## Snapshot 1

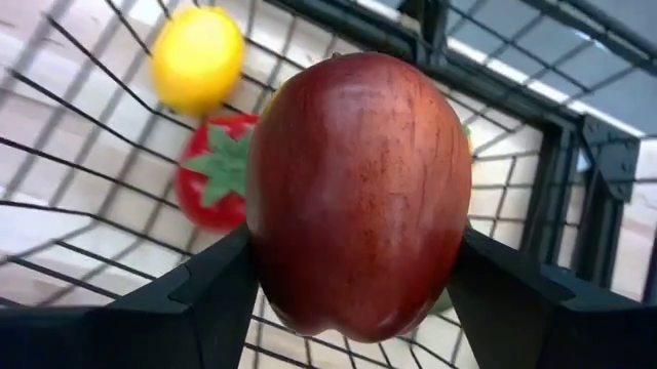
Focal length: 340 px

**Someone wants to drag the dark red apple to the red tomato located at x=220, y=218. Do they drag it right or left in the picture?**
Left

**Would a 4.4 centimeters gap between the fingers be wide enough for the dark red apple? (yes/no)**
No

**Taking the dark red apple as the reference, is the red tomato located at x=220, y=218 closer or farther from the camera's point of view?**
Farther

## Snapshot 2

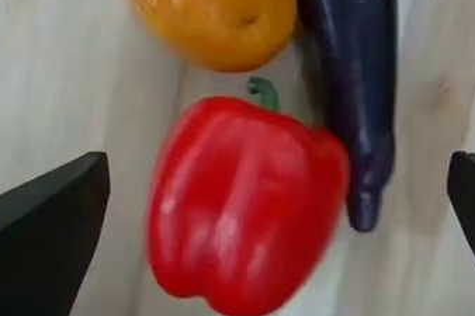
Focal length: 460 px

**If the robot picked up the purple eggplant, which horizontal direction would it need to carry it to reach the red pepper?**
Left

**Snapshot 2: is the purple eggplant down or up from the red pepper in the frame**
Up

